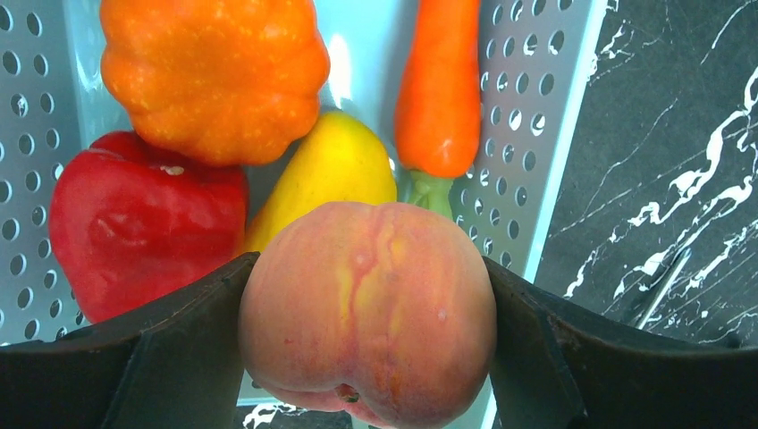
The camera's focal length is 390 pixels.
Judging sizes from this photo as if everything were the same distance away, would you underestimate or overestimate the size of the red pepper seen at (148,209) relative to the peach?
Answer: underestimate
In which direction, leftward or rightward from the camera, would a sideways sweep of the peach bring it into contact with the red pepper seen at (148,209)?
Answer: leftward
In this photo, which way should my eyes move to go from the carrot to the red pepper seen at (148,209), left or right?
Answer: left
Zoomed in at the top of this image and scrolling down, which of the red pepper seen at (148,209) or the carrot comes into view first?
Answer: the carrot
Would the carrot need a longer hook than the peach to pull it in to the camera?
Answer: yes
